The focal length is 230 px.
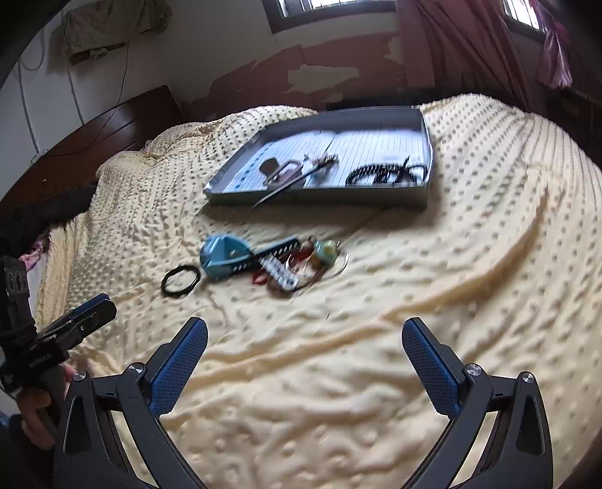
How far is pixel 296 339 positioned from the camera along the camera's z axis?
0.160 meters

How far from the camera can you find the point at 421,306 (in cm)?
14.2

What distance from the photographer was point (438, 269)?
0.163 m

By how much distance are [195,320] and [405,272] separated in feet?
0.507

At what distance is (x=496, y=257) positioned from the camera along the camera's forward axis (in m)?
0.140

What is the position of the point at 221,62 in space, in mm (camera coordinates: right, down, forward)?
(-485, -1157, 972)

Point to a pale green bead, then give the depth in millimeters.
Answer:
(326, 252), 211 millimeters

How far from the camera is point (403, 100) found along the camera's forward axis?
33.72 inches

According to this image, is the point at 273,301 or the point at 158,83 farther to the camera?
the point at 158,83

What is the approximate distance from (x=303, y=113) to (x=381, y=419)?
0.734 metres

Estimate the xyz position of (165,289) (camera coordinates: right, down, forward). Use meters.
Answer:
(-0.168, 0.043, 0.247)

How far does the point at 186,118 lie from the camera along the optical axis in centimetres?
133.0

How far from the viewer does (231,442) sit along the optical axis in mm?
107

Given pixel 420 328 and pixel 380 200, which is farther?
pixel 380 200

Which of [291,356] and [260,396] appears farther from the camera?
[291,356]

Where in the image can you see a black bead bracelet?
(384,173)

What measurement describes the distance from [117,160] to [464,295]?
112.2 cm

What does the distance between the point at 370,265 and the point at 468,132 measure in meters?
0.315

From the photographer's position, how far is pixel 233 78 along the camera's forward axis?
1.049 m
